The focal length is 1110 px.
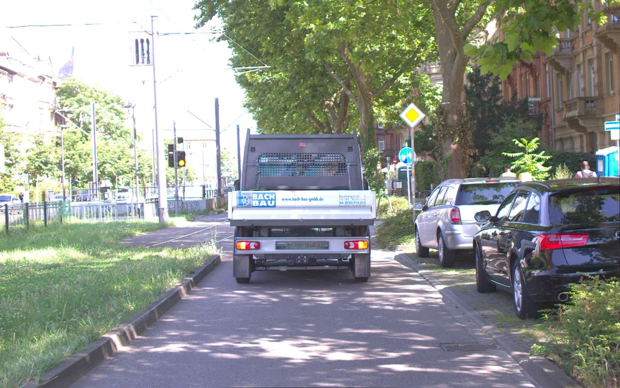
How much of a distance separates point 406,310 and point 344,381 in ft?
16.1

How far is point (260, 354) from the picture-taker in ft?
33.3

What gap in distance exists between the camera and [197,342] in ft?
35.7

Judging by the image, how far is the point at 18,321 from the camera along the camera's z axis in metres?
11.7

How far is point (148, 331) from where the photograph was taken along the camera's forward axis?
1123 cm

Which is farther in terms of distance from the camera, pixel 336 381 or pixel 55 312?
pixel 55 312

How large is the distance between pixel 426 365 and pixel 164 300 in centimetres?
503

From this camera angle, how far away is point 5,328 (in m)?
11.2

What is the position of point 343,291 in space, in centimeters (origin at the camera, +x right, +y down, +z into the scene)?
(50, 143, 1575)

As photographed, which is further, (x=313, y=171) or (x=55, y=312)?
(x=313, y=171)

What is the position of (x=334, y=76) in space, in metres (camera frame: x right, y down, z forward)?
(1.24, -5.32, 52.11)

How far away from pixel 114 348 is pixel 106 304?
373cm

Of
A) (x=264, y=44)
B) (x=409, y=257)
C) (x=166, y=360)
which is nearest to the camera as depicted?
(x=166, y=360)

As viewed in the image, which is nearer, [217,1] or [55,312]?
[55,312]

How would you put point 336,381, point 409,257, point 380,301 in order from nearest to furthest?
point 336,381 < point 380,301 < point 409,257

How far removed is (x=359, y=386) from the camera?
27.7 feet

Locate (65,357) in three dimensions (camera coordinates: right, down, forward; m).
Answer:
(-1.93, 1.33, 8.84)

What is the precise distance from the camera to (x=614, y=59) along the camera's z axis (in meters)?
53.7

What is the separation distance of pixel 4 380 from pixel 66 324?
4.10m

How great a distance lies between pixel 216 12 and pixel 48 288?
29893 mm

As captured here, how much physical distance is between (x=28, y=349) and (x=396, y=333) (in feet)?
12.5

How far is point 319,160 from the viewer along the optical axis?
17567 millimetres

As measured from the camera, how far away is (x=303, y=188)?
1752 centimetres
